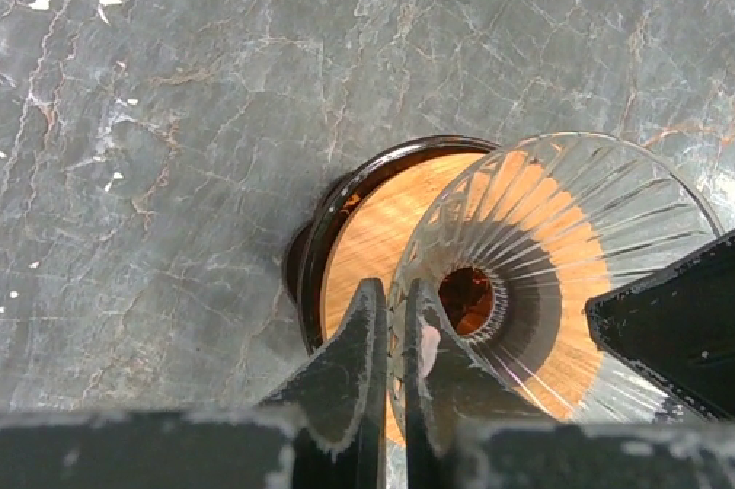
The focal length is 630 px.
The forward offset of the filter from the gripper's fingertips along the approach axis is 2.1 inches.
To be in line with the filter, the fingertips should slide 2.2 inches right.
